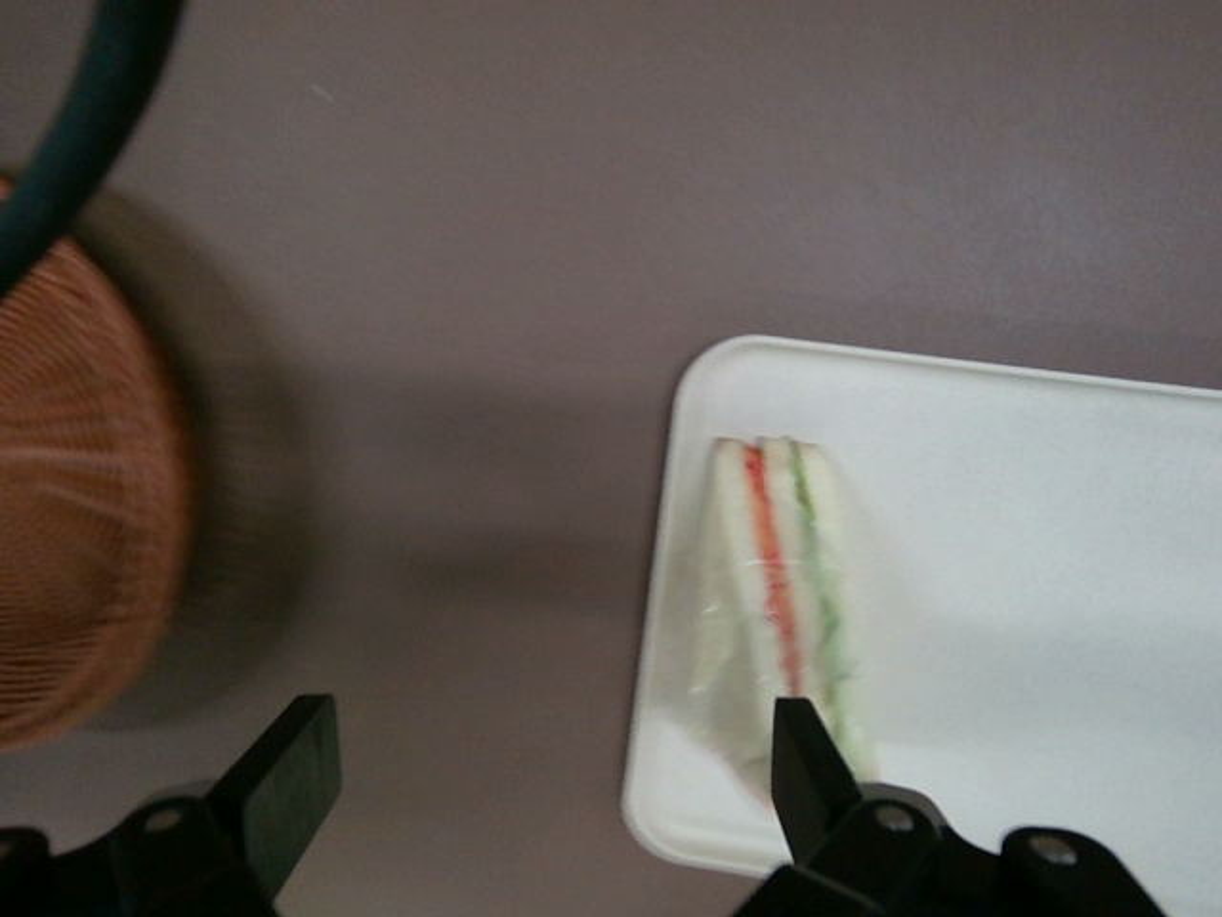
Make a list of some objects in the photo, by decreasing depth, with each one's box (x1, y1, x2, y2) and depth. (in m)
- brown wicker basket: [0, 241, 191, 749]; 0.367 m
- white tray: [624, 336, 1222, 915]; 0.332 m
- wrapped sandwich: [691, 439, 874, 795]; 0.327 m

